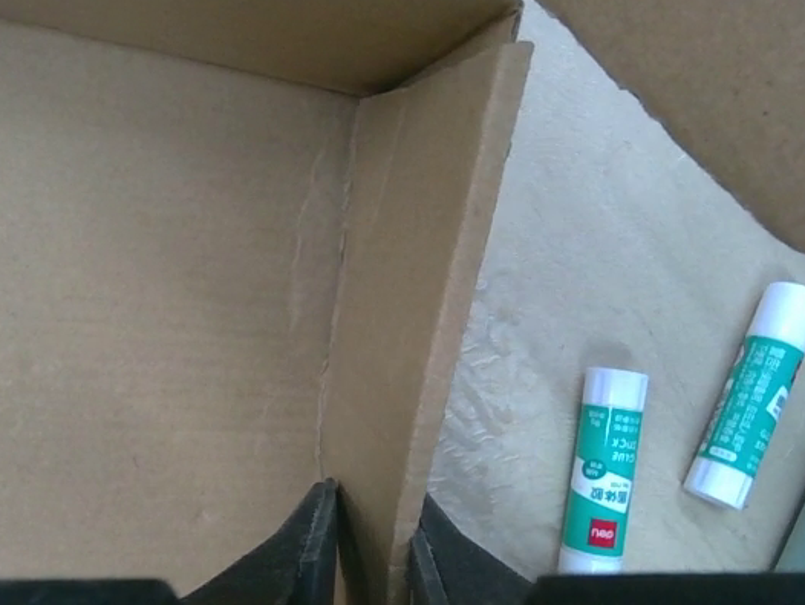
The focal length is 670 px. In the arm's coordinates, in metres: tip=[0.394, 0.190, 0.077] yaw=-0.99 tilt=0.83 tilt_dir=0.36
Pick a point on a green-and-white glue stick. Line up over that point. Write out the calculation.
Green-and-white glue stick: pixel (615, 388)
Where the gripper would land: (369, 477)
Offset right in the image ≈ 0.092 m
Offset up in the image ≈ 0.016 m
Image right, in the arm's axes = (cos(yaw), sin(yaw)) = (cos(-0.99), sin(-0.99)) = (0.549, -0.836)
Image up, in the arm's axes = (-sin(yaw), cos(yaw)) = (0.836, 0.549)
Move = offset right × image right + offset up × image up = 0.092 × (0.549, -0.836) + 0.016 × (0.836, 0.549) = (0.064, -0.068) m
Goal = tip + move = (0.394, 0.190) + (0.064, -0.068) = (0.458, 0.122) m
Distance to move = √(0.064² + (-0.068)²) = 0.093 m
Already lined up (within 0.02 m)? 0.093 ≥ 0.02, so no
